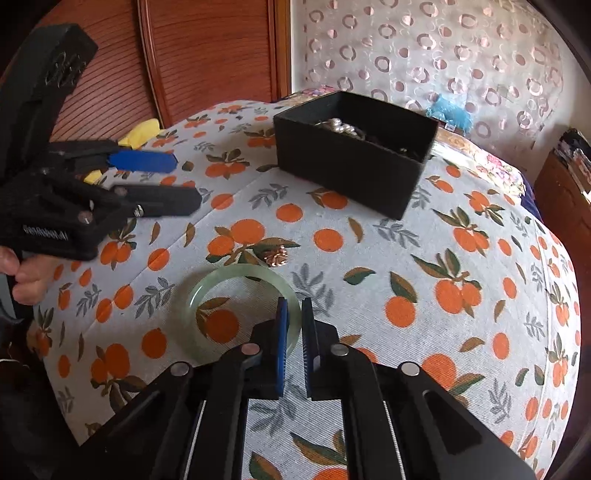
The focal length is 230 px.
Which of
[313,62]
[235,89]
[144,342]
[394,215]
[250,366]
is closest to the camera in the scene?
[250,366]

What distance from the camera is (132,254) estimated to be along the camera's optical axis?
15.9cm

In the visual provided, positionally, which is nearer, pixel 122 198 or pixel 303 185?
pixel 122 198

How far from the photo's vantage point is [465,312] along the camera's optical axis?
0.398ft

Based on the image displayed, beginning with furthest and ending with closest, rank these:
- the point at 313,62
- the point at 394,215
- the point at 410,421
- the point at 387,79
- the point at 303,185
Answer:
the point at 313,62 > the point at 387,79 > the point at 303,185 > the point at 394,215 > the point at 410,421

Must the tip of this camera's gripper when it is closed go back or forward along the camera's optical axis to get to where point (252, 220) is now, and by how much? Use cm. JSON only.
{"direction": "forward", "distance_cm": 4.5}

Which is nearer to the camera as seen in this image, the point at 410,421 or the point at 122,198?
the point at 410,421

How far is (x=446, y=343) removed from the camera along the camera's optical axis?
0.365ft

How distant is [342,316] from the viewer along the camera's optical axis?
128 mm

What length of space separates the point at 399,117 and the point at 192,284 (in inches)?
10.27

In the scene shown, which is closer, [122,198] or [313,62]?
[122,198]

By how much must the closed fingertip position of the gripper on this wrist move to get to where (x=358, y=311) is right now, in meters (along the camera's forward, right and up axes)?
(0.000, 0.037, -0.001)

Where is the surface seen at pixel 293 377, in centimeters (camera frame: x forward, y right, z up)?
(10.8, -0.1, -6.9)

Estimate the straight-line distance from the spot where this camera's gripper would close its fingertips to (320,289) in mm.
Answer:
21

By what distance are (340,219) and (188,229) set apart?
12.2cm

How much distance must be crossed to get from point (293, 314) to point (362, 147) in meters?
0.12

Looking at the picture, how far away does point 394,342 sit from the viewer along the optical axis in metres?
0.12

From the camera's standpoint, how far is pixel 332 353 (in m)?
0.07

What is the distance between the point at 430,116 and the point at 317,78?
3.595 feet

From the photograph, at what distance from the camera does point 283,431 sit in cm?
9.0

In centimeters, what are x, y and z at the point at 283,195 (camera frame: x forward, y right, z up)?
(19.0, -0.9, 4.5)

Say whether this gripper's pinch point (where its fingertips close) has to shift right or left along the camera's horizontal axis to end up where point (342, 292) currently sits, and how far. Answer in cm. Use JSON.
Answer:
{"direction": "right", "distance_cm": 2.9}

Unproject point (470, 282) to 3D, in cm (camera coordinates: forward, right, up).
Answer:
(13.5, 13.4, -2.6)

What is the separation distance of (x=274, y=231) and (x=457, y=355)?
156mm

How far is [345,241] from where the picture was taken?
161 millimetres

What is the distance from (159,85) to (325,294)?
92.0 cm

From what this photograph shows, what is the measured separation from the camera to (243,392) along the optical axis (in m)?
0.06
